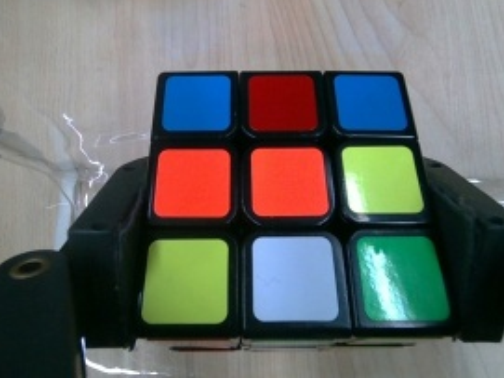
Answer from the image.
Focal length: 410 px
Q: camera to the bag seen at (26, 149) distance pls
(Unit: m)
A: 0.226 m.
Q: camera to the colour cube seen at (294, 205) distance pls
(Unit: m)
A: 0.081 m.
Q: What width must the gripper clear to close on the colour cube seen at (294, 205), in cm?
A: 5.6 cm.
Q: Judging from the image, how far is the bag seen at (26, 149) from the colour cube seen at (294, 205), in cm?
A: 19.7 cm.
